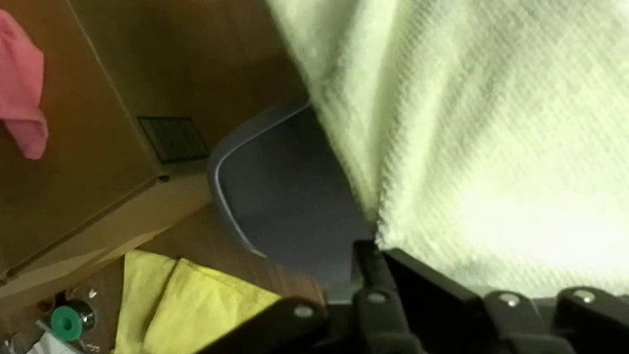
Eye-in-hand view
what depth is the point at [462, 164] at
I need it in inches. 6.1 inches
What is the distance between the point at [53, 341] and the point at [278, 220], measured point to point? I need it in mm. 601 millimetres
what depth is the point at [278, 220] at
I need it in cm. 25.0 centimetres
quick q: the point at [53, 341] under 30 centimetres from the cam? Nope
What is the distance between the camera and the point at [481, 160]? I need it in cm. 15.4 centimetres
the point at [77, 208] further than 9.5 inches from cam Yep
